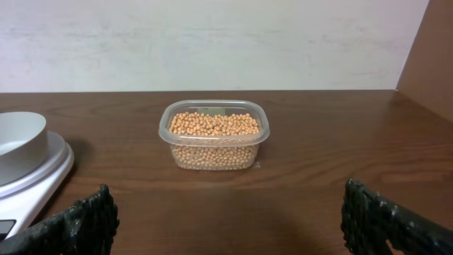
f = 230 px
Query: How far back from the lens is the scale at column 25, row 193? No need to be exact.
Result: ~28 cm
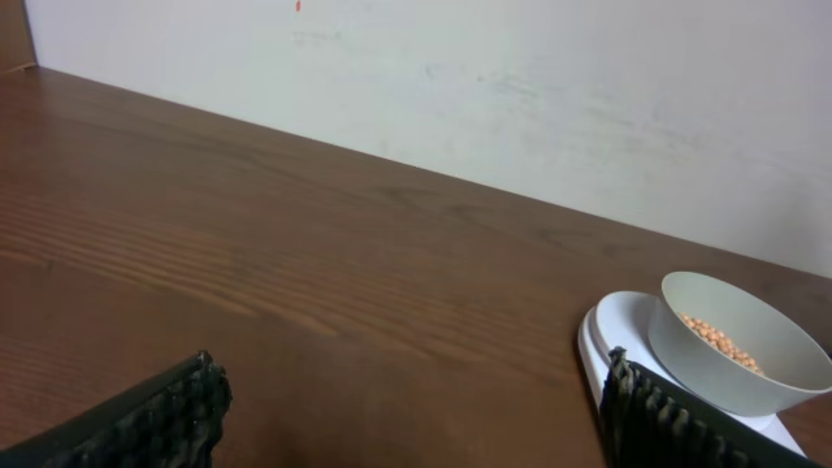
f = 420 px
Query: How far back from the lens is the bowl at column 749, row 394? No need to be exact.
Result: ~27 cm
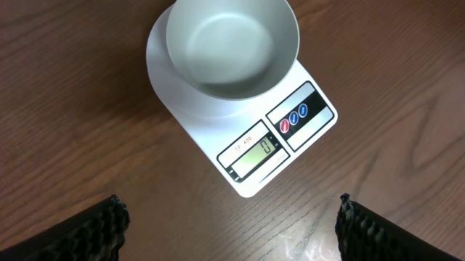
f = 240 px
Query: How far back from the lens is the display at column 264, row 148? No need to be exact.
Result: ~27 cm
